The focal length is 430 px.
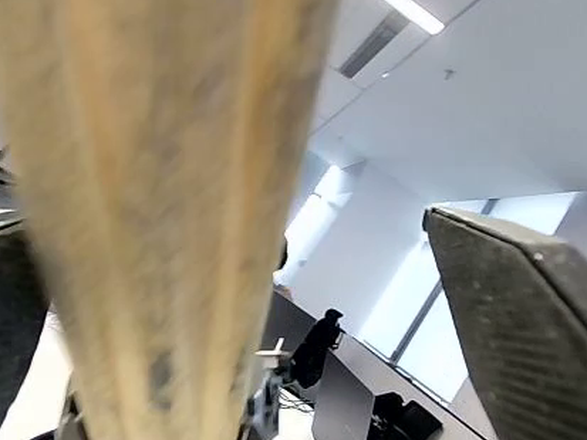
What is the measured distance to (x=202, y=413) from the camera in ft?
0.313

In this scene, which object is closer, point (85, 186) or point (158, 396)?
point (85, 186)

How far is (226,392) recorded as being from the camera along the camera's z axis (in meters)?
0.093

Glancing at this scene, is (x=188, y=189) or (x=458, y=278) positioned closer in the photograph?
(x=188, y=189)

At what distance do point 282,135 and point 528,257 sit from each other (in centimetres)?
4.1

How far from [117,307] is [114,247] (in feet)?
0.043

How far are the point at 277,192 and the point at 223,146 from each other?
0.012 metres

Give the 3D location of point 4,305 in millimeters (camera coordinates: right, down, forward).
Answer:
(-47, 14, 68)

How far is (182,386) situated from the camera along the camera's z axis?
0.289ft

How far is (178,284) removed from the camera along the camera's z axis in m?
0.073

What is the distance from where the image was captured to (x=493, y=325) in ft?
0.248

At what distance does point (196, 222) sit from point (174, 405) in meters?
0.047

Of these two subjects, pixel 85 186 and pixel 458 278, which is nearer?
pixel 85 186

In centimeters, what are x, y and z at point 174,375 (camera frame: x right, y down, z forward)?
(-2.4, 3.1, 8.5)

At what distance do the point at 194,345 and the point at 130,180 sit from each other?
0.118 feet

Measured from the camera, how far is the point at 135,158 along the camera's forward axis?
60mm

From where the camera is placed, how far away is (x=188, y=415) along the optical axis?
95 millimetres

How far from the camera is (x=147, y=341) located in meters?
0.079

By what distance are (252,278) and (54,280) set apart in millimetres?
35

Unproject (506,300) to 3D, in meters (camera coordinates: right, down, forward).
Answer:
(0.034, 0.013, 0.072)

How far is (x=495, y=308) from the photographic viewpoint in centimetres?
7.5
